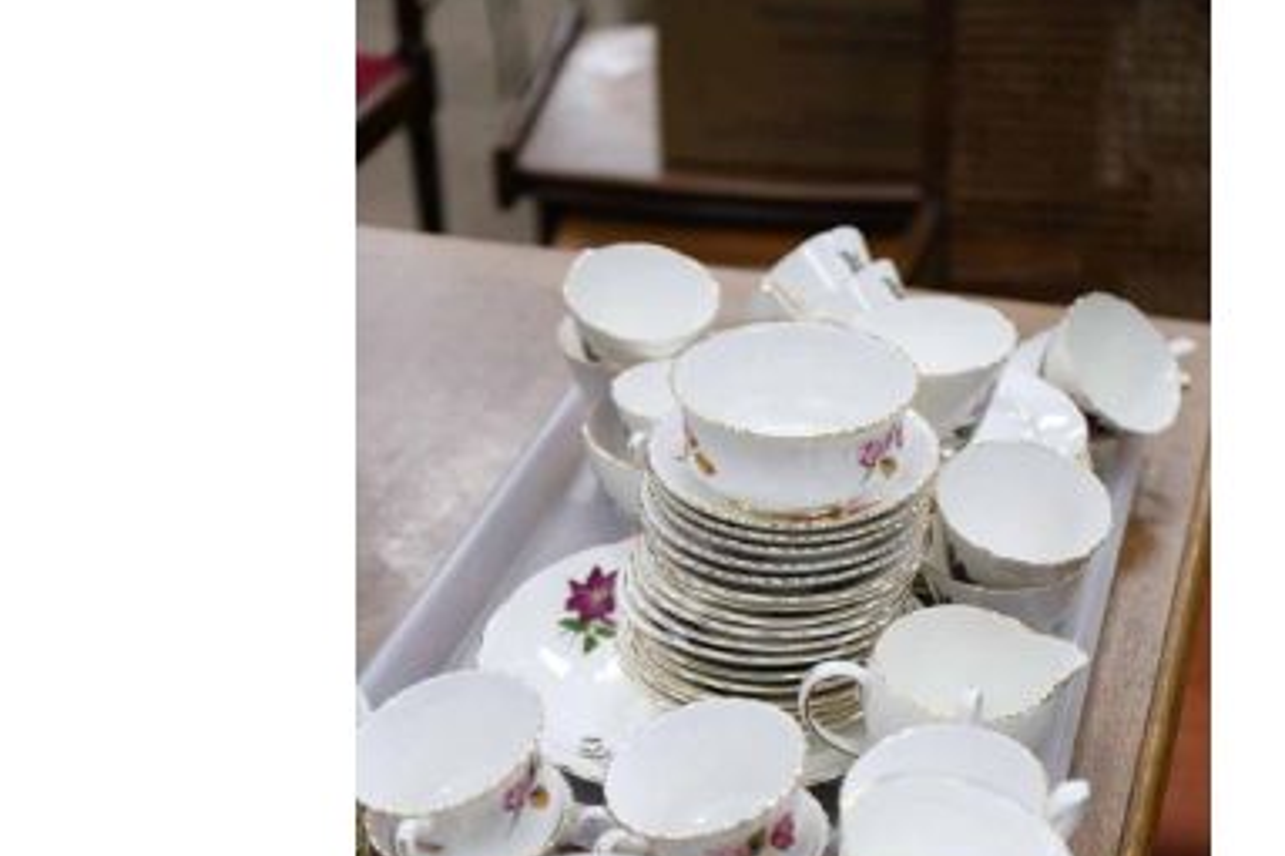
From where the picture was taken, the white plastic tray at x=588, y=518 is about 4.8 ft away.
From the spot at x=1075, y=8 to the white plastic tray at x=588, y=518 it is 2.1 ft.
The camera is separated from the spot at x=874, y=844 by 3.6 ft.
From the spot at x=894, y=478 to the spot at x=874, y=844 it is 0.7 ft.
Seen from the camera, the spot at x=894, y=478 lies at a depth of 4.2 ft.
